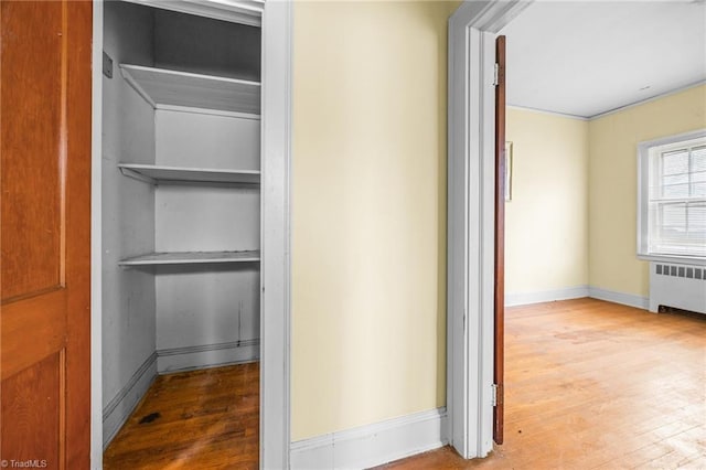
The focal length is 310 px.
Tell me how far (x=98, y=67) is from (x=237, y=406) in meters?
1.81

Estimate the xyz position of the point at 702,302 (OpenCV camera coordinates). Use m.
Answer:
(3.86, 0.75, 3.43)

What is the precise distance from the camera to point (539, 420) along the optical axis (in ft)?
5.70

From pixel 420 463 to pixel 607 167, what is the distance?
489cm

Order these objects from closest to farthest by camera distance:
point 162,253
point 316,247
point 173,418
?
point 316,247 < point 173,418 < point 162,253

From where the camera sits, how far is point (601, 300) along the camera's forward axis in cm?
445

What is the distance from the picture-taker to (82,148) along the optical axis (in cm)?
100

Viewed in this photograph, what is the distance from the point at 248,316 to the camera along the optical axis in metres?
2.47

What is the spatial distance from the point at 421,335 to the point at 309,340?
554 mm

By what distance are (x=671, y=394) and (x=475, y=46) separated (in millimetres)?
2488

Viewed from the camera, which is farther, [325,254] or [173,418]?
[173,418]

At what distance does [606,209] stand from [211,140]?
516cm

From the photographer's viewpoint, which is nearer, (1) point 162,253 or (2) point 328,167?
(2) point 328,167

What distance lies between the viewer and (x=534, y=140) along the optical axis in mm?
4246

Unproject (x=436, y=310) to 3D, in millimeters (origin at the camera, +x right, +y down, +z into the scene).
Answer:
(409, 371, 1521)

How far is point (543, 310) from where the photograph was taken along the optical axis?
3.92m

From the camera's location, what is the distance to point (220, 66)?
2.41 meters

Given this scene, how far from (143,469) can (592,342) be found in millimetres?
3520

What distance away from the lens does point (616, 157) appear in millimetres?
4297

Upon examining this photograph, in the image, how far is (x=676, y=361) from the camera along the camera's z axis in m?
2.50

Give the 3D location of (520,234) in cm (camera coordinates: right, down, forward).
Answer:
(226, -1, 419)

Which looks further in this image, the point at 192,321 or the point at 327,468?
the point at 192,321

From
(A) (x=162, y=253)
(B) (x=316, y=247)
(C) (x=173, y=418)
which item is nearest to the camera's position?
(B) (x=316, y=247)
